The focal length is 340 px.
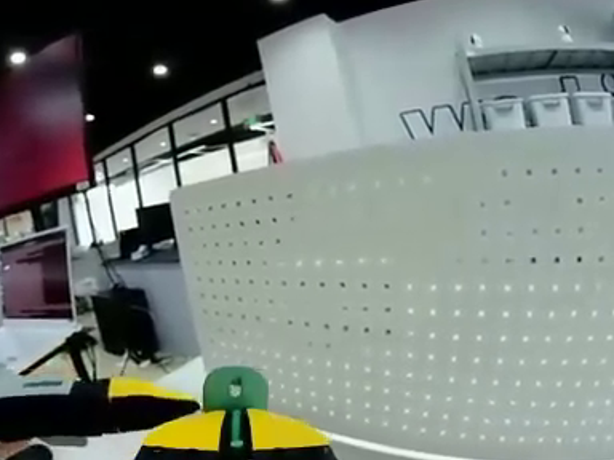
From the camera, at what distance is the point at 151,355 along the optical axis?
233.3 centimetres

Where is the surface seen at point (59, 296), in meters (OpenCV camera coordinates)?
(-0.565, 0.150, 0.619)

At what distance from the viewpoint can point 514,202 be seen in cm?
26.5

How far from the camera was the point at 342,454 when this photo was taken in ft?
1.23

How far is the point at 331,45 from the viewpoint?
2.48 metres

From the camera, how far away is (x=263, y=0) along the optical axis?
8.808 feet

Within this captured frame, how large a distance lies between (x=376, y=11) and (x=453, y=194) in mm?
2912

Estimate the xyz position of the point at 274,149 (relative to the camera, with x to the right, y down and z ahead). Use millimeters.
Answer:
(-255, -669, 2740)

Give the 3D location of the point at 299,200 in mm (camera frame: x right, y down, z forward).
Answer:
(-8, -33, 377)

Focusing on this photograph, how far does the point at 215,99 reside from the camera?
4005 millimetres

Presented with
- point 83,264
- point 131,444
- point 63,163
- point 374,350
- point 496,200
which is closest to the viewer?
point 496,200

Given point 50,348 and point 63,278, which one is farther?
point 63,278

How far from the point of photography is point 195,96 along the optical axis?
4080 millimetres

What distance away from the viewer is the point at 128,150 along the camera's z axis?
194.26 inches

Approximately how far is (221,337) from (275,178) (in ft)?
0.86

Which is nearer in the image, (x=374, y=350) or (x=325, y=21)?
(x=374, y=350)

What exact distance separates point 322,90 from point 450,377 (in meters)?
2.61

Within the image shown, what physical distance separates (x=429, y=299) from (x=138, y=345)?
253.8 centimetres

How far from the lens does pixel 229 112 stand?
3929 millimetres

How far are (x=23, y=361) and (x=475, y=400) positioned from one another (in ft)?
2.51

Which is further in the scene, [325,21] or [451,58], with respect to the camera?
[325,21]

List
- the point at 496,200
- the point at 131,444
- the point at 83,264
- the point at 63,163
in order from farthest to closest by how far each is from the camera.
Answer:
the point at 83,264, the point at 63,163, the point at 131,444, the point at 496,200

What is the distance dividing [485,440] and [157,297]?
241.6 cm
